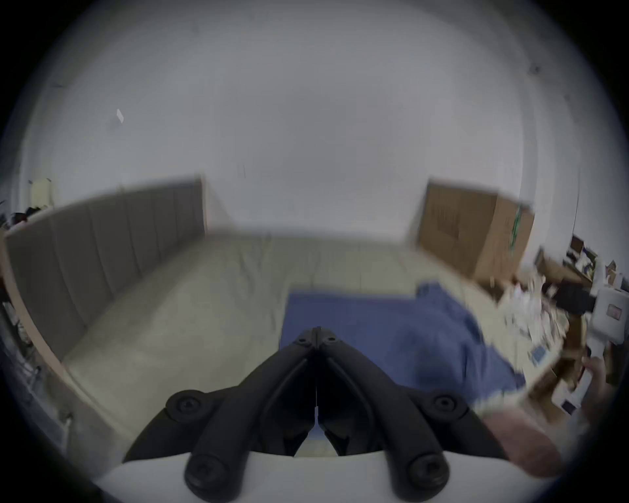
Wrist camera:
**Question:** What's the camera depth reading for the spot at pixel x=458, y=231 in m?
**Answer:** Approximately 0.848 m

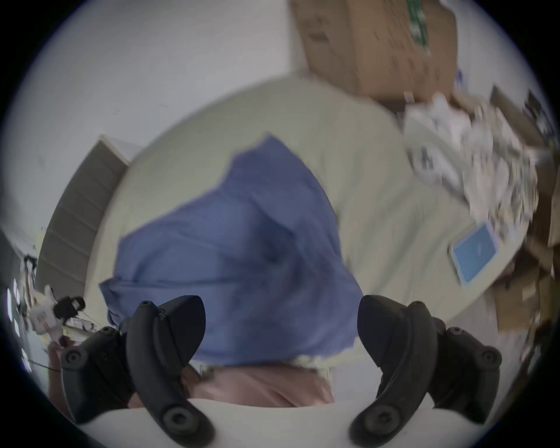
**Question:** What's the camera depth reading for the spot at pixel x=163, y=125 in m?
**Answer:** Approximately 0.835 m

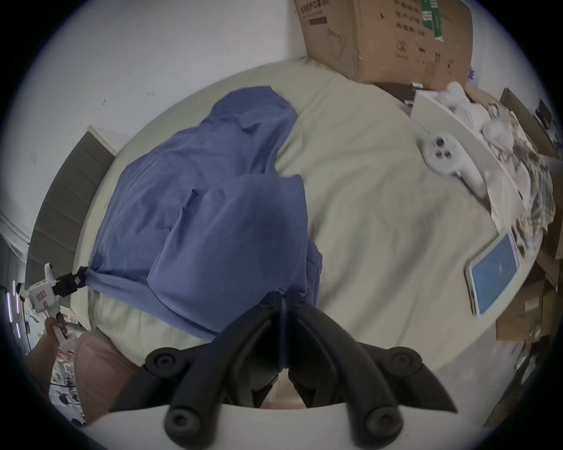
**Question:** What's the camera depth reading for the spot at pixel x=388, y=293 in m?
**Answer:** Approximately 0.131 m

